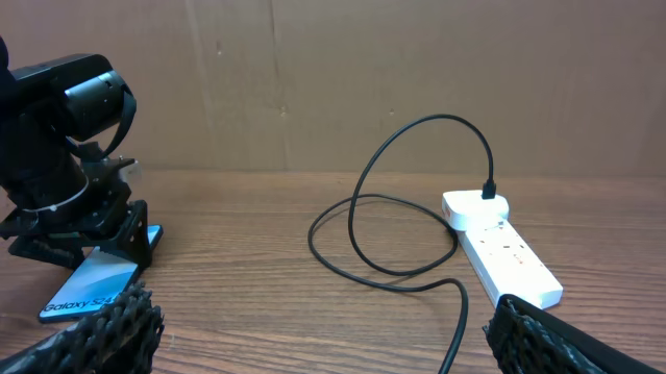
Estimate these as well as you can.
1. how far is pixel 252,154 from pixel 68,169 in real life
Measure in millimeters. Roughly is fine.
351 mm
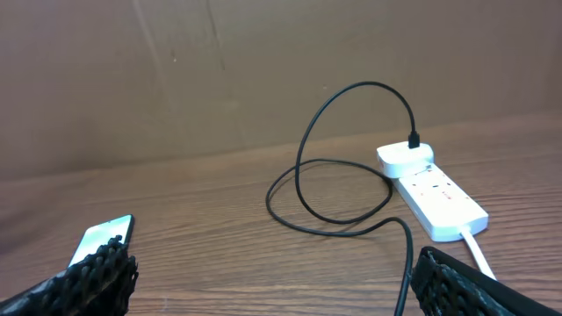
2. how far is pixel 462,134 from pixel 489,139 in real life
Measure in millimeters. Roughly is fine.
42 mm
